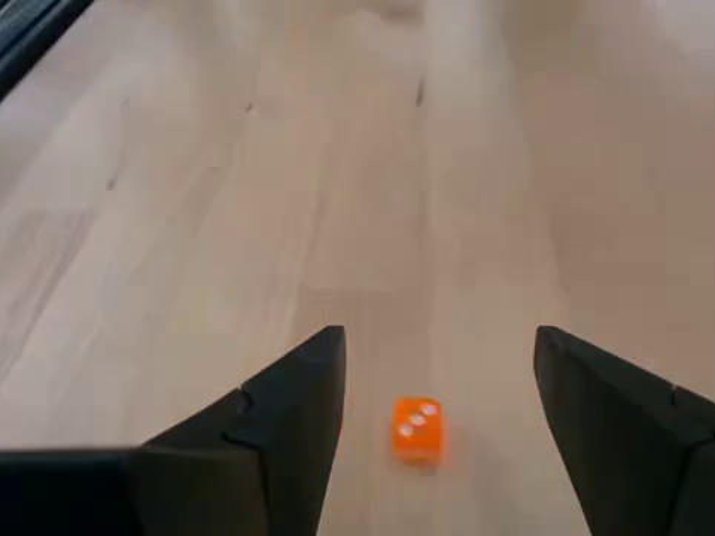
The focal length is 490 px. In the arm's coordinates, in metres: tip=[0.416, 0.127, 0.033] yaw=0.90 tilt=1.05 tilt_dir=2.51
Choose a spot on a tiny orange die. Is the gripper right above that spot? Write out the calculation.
Tiny orange die: pixel (417, 426)
Where the gripper would land: (446, 417)
Error right in the picture ~ -0.008 m
Error up in the picture ~ -0.003 m
Picture right, in the arm's axes = (cos(yaw), sin(yaw)) = (cos(0.90), sin(0.90)) = (0.622, 0.783)
Picture up, in the arm's axes = (-sin(yaw), cos(yaw)) = (-0.783, 0.622)
Move = error right * picture right + error up * picture up = -0.008 * (0.622, 0.783) + (-0.003) * (-0.783, 0.622) = (-0.003, -0.008) m
New position = tip + move = (0.416, 0.127) + (-0.003, -0.008) = (0.413, 0.119) m
Length of the move = sqrt((-0.003)**2 + (-0.008)**2) = 0.009 m
Lined up (within 0.02 m)? 0.009 < 0.02, so yes
